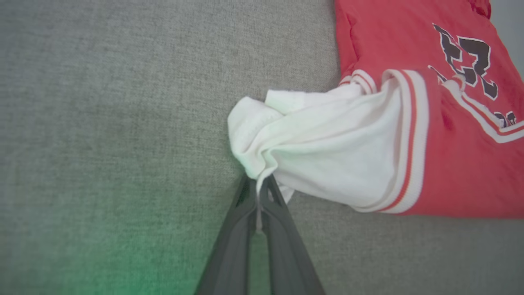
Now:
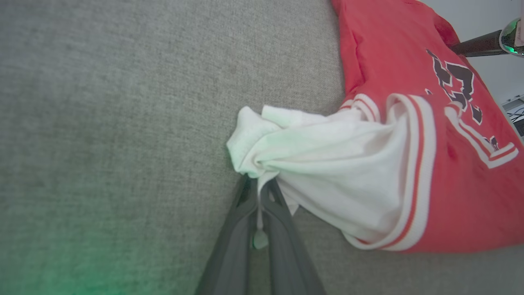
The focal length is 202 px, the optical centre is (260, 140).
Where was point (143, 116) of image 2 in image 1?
[162, 96]
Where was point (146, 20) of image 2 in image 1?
[162, 22]
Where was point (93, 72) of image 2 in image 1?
[123, 65]
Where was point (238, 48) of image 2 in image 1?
[239, 36]
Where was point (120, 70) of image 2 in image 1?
[143, 62]
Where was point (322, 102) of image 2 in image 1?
[319, 78]
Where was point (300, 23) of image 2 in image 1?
[296, 9]
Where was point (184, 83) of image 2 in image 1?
[193, 68]
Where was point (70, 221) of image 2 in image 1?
[111, 175]
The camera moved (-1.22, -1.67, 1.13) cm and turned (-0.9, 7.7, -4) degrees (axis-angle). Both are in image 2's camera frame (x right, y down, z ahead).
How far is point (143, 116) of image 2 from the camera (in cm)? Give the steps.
In image 1: (162, 96)
Lens distortion: small
Without the rotation = (162, 96) rotated by (0.9, -7.7, 4) degrees = (129, 81)
Disparity in y = 81 - 116 = -35 px
Pixels from centre = 81 - 140 = -59 px
Depth = (focal length * move down - pixels from centre * move ahead) / disparity = (202 * (-1.67) - (-59) * 1.13) / (-35) = (-337.34 - (-66.67)) / (-35) = -270.67 / (-35) = 7.7 cm
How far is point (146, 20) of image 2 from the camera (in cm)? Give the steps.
In image 1: (162, 22)
Lens distortion: small
Without the rotation = (162, 22) rotated by (0.9, -7.7, 4) degrees = (134, 0)
Disparity in y = 0 - 20 = -20 px
Pixels from centre = 0 - 140 = -140 px
Depth = (focal length * move down - pixels from centre * move ahead) / disparity = (202 * (-1.67) - (-140) * 1.13) / (-20) = (-337.34 - (-158.2)) / (-20) = -179.14 / (-20) = 9.0 cm
